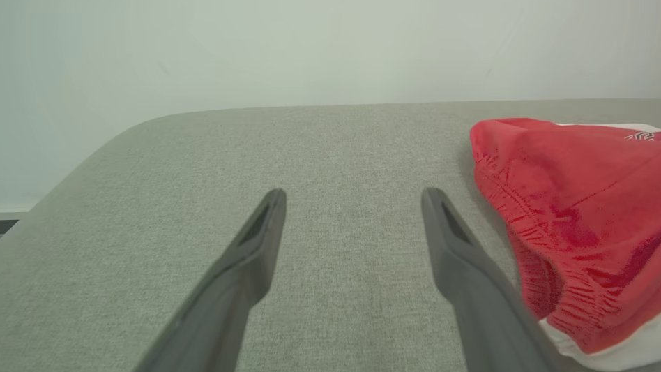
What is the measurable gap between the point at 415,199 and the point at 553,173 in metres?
0.100

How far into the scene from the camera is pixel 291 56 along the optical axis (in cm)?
60.0

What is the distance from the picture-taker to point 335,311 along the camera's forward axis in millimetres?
204

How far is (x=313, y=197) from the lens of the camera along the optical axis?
0.938 feet

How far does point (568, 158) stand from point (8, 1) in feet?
2.726

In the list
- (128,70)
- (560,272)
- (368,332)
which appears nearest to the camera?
(560,272)

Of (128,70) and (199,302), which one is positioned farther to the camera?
(128,70)

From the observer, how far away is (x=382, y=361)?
17.9 centimetres

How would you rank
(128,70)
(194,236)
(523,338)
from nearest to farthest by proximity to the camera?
(523,338), (194,236), (128,70)

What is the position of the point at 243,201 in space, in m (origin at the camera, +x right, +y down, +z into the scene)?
(-0.073, 0.013, 0.292)

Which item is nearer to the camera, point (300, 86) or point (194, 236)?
point (194, 236)

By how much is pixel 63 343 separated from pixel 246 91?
0.510 metres

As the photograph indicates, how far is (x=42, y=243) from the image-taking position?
0.923 feet

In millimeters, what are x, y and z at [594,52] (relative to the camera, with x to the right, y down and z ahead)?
(487, -247, 585)

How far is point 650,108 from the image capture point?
1.385 feet

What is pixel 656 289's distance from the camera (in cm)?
16.1

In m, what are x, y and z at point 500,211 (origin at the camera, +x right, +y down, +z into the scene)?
(0.120, 0.018, 0.231)

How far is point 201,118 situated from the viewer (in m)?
0.464

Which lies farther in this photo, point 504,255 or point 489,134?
point 489,134

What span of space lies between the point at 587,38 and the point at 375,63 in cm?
38.5

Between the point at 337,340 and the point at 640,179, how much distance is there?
21.9cm

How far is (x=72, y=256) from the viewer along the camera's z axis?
10.29 inches

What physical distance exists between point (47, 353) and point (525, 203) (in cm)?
31.1
